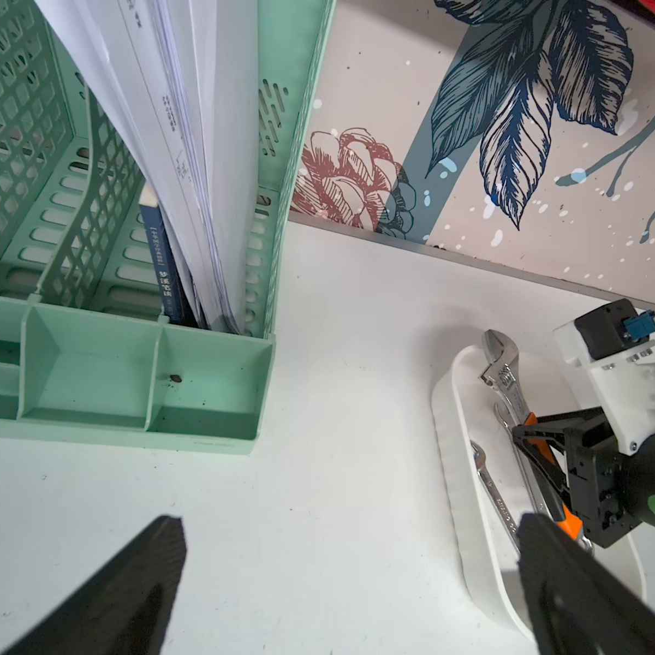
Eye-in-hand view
The lateral move that lines the hand up with the organiser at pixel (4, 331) is 26 centimetres left.
The photo places the organiser at a depth of 27 centimetres.
